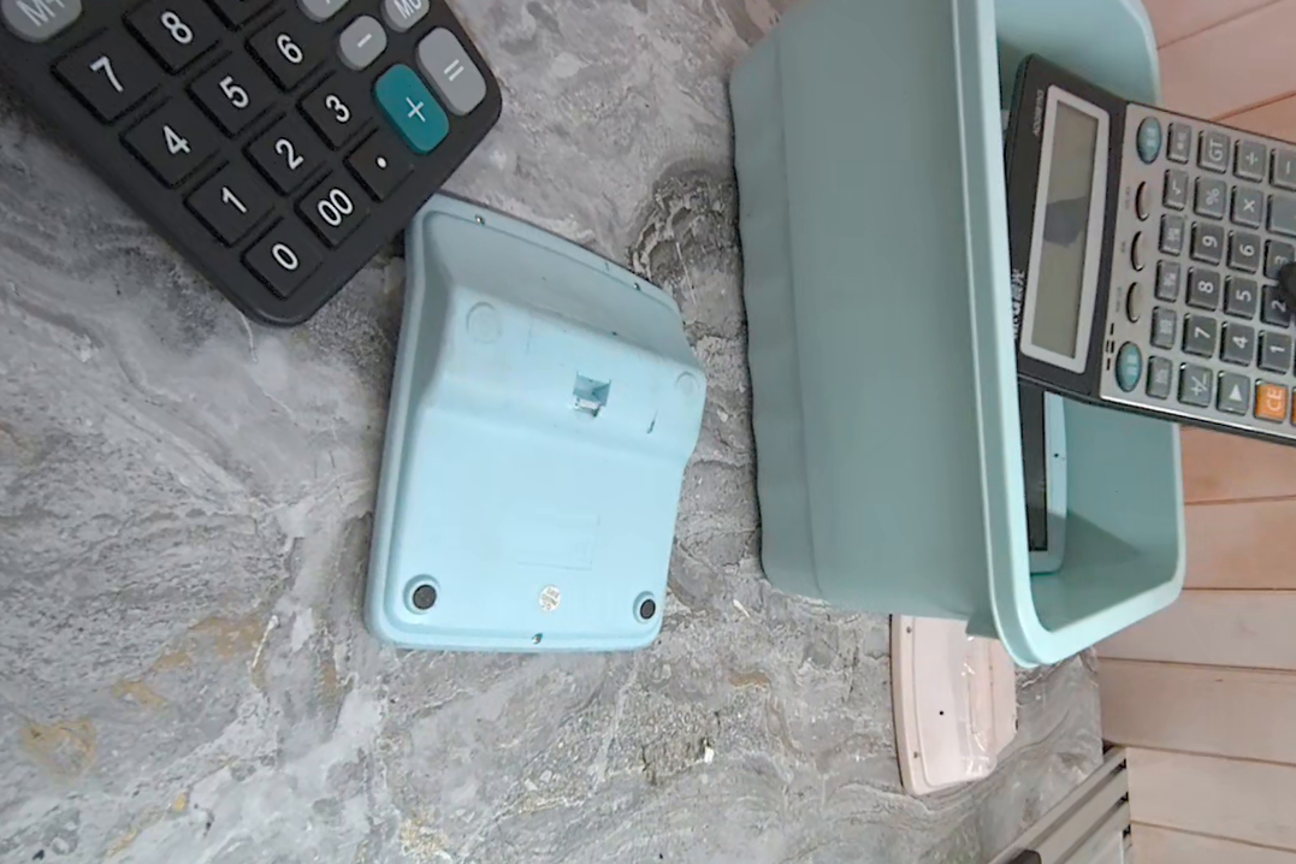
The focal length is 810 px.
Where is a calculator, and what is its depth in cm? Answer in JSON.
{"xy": [1167, 213], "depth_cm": 36.6}
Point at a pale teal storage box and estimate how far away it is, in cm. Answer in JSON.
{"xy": [871, 88], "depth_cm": 31.6}
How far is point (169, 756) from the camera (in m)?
0.218
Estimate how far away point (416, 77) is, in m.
0.253
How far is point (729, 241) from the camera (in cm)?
38.7
